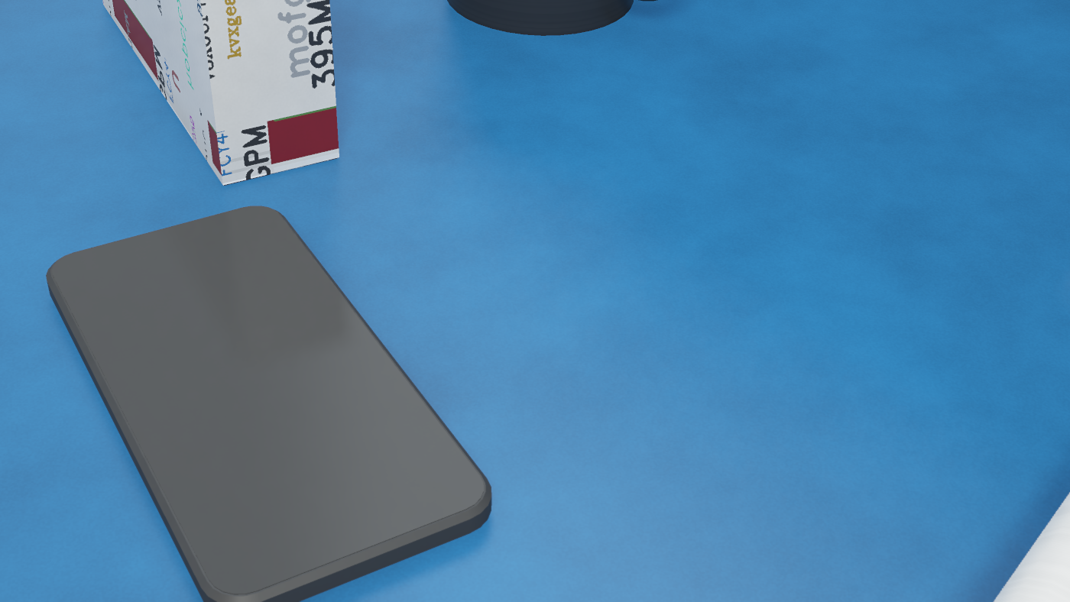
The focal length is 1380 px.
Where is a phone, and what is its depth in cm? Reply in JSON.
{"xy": [263, 409], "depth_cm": 36.1}
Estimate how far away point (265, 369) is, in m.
0.37
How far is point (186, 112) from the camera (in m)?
0.48
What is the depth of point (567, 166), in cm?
47.9
